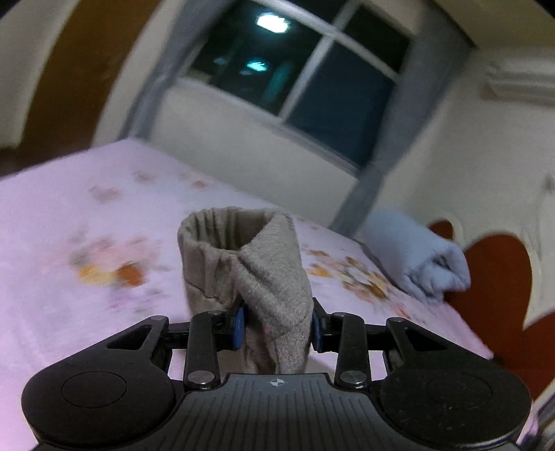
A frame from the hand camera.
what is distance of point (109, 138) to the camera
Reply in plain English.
141.3 cm or so.
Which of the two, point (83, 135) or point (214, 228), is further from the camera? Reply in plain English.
Point (83, 135) is further away.
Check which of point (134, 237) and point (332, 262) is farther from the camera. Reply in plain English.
It would be point (332, 262).
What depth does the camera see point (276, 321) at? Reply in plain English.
12.5 cm.
